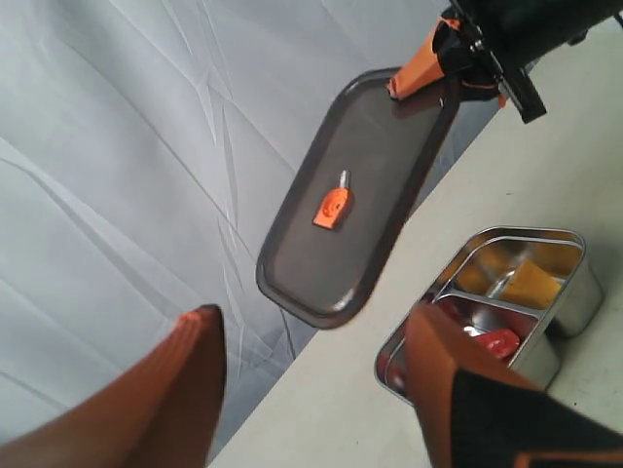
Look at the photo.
Q1. In this picture, how far from the camera is the point at (272, 65) in cm? Leave out the unit.
A1. 78

Q2. What's the depth of the point at (577, 354) in this frame in cm? Leave out the unit.
A2. 42

Q3. Can you tell how far the point at (122, 246) is from the camera in cm? Leave out the unit.
A3. 69

